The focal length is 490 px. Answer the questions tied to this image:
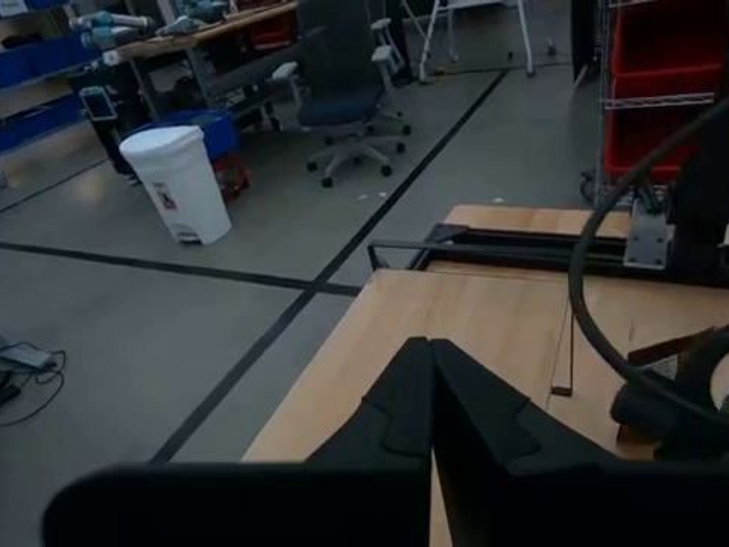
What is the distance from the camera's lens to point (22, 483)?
5.433 ft

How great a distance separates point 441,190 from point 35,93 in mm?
4717

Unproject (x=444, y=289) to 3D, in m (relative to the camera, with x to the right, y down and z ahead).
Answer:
(0.077, 0.015, 0.468)

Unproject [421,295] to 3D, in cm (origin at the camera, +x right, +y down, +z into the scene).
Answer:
(5.5, 2.1, 46.9)

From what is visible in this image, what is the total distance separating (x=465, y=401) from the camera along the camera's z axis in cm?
7.6

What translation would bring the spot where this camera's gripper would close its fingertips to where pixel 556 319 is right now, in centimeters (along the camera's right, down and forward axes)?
(14.4, 1.8, 29.0)

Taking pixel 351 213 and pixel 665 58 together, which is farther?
pixel 351 213

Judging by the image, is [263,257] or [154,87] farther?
[154,87]

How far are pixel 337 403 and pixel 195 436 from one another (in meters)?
1.446

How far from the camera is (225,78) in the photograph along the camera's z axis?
3.332 meters

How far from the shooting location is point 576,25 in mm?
3797

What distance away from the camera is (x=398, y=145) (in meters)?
3.405

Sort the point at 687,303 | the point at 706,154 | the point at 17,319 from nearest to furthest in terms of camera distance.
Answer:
the point at 706,154, the point at 687,303, the point at 17,319

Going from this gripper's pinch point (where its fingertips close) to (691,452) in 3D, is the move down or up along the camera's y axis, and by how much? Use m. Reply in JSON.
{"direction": "down", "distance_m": 0.079}

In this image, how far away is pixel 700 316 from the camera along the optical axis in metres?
0.554

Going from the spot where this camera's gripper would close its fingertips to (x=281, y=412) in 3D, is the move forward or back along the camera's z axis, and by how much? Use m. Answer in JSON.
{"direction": "forward", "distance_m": 0.276}

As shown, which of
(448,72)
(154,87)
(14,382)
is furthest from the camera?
(448,72)

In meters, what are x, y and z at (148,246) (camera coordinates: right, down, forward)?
(-1.294, -0.159, 3.010)

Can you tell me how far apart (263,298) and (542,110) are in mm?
2524

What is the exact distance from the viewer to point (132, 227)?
3.306 meters

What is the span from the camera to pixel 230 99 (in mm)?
3850

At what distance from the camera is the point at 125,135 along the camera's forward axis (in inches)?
147.98

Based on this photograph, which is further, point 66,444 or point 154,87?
point 154,87

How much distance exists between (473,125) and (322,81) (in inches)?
44.55

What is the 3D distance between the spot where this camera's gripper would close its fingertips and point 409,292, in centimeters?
36.9

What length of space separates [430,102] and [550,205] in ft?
7.183

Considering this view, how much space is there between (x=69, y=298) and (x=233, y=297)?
3.348ft
